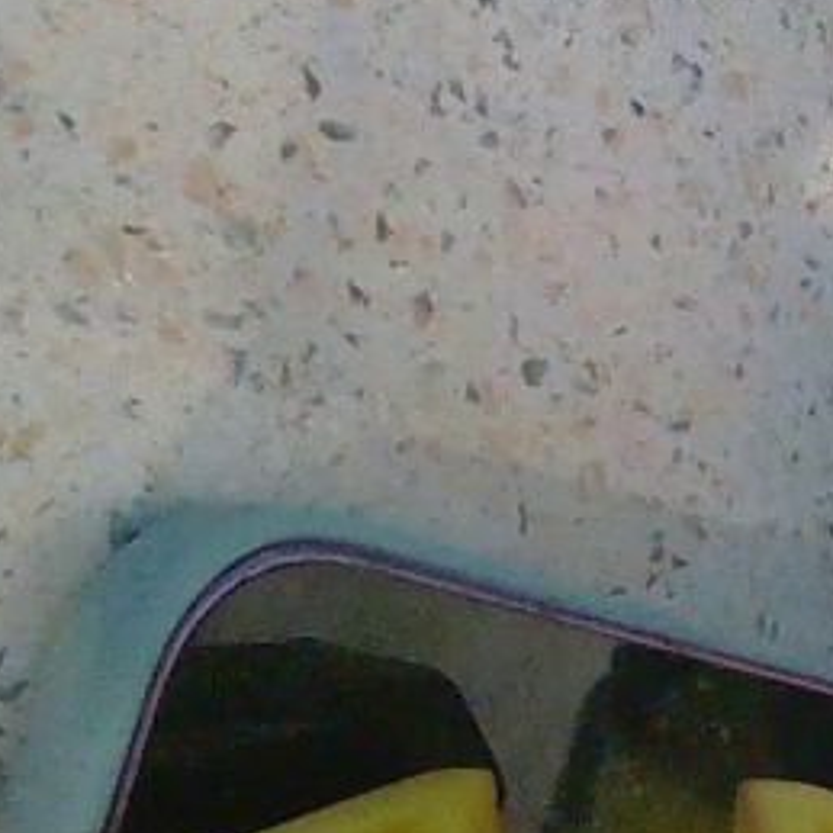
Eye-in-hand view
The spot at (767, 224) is 0.0 inches above the countertop.
